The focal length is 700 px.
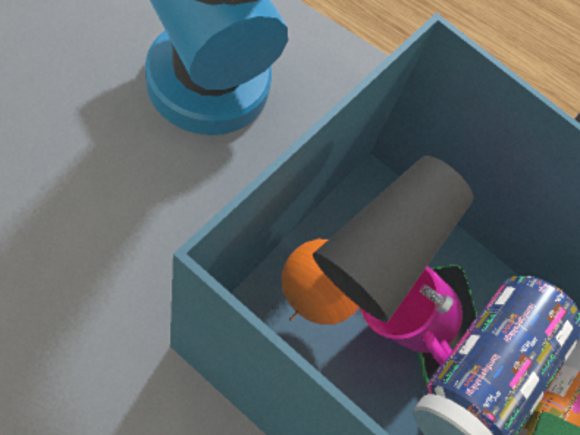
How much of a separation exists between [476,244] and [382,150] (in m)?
0.141

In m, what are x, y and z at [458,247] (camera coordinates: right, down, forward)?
(0.177, 0.031, 0.730)

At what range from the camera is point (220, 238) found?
1.625ft

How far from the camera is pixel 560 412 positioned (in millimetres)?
609

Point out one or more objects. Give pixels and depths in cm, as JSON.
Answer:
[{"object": "cup", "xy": [395, 237], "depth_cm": 49.8}, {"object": "jar", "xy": [499, 372], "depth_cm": 51.7}]

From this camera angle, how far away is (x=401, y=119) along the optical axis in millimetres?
688

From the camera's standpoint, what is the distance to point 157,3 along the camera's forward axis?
2.129ft

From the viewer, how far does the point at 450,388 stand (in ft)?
1.698

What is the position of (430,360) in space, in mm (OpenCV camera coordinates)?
(134, 136, 664)

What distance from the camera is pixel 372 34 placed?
6.585 ft

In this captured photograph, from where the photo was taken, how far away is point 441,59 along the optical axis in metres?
0.597

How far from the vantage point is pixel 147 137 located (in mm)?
731

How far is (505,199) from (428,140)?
9.4 cm

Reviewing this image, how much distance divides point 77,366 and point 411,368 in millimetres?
302
